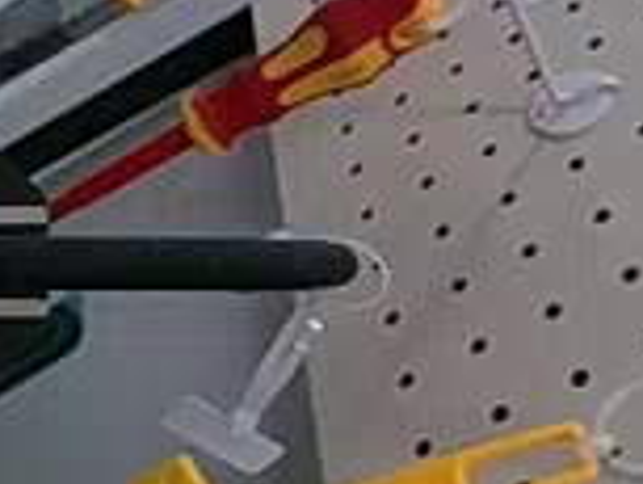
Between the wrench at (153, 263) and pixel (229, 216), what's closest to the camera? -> Looks like the wrench at (153, 263).
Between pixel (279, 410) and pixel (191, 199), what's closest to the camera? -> Looks like pixel (279, 410).
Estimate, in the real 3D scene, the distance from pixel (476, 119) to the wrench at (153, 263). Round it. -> ~0.26 m
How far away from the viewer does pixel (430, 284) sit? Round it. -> It's 0.34 m away.
